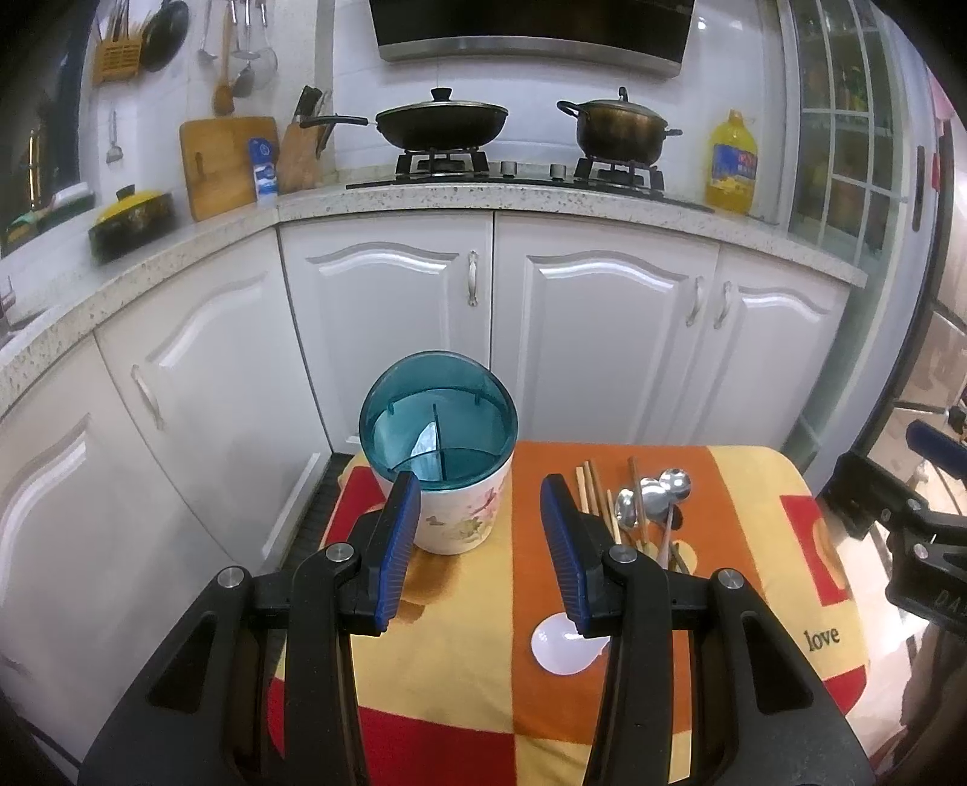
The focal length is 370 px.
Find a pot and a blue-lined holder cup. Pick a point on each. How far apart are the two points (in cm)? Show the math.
Pot: at (619, 129), depth ≈ 63.9 cm
Blue-lined holder cup: at (438, 416), depth ≈ 32.8 cm
Difference across the image ≈ 71.4 cm
Depth difference = 63.9 - 32.8 = 31.1 cm
Total distance = √(difference across the image² + depth difference²) = √(71.4² + 31.1²) = 77.9 cm
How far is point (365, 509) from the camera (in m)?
0.35
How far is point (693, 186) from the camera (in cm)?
92.5
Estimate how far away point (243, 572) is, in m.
0.07
